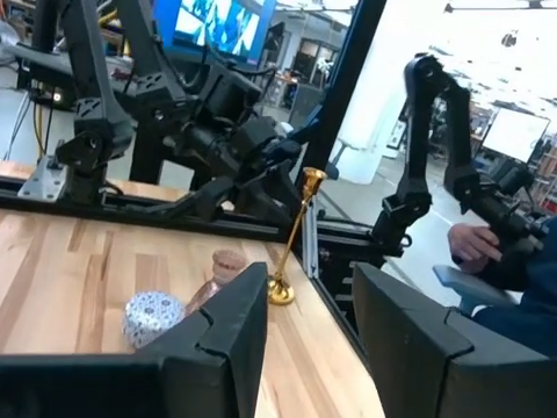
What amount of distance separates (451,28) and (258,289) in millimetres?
4739

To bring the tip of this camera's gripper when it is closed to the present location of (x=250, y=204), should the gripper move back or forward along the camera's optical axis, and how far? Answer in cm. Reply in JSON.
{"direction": "forward", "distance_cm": 39.9}

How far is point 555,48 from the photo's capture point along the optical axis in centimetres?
381.3

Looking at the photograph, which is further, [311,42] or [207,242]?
[311,42]

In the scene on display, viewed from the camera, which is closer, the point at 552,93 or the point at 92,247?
the point at 92,247

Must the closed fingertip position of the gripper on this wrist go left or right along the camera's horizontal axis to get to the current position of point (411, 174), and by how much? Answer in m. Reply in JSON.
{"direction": "right", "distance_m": 0.260}

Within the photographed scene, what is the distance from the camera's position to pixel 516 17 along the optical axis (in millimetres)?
3874

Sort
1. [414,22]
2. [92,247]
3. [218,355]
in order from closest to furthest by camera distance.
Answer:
1. [218,355]
2. [92,247]
3. [414,22]

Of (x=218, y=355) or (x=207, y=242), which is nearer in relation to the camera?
(x=218, y=355)

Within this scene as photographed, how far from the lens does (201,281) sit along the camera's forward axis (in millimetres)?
533

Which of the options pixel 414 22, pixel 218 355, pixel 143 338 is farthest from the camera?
pixel 414 22

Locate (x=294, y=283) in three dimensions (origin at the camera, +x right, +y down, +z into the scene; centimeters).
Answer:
(2.5, 12.1, 60.7)

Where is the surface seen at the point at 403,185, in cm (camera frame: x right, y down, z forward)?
(26.0, -4.9, 78.3)

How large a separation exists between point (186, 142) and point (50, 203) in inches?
9.06

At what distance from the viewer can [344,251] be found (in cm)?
77.6

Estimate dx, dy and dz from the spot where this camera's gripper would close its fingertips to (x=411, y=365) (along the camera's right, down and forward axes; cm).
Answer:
(1.5, 0.9, -3.9)

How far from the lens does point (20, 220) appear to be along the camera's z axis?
1.743 feet

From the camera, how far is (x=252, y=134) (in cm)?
49.4

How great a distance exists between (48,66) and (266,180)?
71.8cm

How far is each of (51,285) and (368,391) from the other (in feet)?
1.287

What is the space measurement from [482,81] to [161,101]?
4452mm

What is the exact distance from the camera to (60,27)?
50.4cm

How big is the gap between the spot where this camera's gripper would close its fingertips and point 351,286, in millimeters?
731

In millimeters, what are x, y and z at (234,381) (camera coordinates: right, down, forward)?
(-7, 29, 62)

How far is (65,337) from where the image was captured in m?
0.376

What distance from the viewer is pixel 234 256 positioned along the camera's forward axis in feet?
1.462

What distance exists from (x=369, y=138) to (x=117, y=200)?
3.420 metres
